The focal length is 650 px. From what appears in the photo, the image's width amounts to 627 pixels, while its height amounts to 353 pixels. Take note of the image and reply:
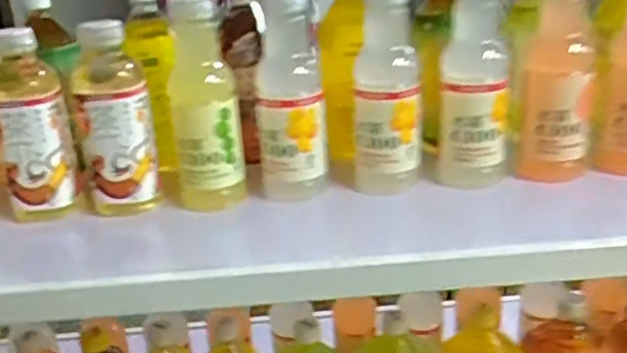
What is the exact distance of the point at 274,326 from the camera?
891 mm

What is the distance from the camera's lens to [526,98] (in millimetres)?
763

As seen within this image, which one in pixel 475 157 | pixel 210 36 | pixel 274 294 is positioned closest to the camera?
pixel 274 294

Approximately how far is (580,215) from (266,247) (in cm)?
34.4

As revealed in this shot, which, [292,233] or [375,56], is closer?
[375,56]

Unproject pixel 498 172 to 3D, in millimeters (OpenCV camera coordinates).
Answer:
(186, -4, 669)

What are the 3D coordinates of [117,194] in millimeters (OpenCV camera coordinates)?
(-190, 17, 624)

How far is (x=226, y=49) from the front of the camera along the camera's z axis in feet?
2.38

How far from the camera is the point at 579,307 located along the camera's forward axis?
0.78m

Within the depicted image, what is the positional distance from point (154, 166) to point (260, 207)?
111mm

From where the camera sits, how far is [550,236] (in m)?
0.75

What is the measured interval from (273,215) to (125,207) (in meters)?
0.15

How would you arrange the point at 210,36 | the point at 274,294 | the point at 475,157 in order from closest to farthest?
the point at 274,294 → the point at 210,36 → the point at 475,157

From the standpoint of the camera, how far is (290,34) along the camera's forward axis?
1.949ft

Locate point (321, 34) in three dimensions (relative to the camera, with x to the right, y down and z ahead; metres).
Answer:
(0.009, -0.164, 0.766)

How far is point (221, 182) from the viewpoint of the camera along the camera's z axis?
0.64 meters

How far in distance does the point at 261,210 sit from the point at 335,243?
0.10m

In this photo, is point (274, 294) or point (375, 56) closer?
point (274, 294)

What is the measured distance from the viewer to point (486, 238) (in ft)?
2.47

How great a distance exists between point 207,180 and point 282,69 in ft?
0.42

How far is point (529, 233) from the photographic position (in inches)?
29.67

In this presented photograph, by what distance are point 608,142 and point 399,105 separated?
0.23 m

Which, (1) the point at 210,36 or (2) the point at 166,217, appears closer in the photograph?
(1) the point at 210,36
